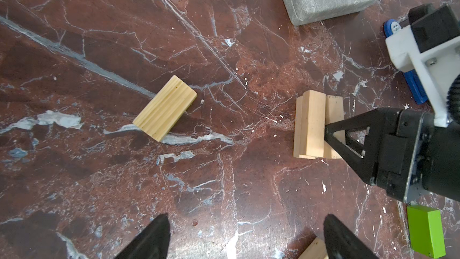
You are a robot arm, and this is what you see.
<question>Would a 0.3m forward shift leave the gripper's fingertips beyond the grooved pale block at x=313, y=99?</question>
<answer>yes</answer>
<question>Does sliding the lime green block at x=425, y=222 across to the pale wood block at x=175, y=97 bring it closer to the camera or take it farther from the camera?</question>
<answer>closer</answer>
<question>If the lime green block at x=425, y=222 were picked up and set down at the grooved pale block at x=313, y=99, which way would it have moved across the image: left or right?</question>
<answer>left</answer>
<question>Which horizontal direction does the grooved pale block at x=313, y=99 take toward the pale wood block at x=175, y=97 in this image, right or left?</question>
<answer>left</answer>
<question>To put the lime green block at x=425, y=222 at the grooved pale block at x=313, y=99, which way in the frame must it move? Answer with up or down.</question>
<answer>up</answer>
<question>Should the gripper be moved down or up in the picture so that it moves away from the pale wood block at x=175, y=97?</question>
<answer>down</answer>
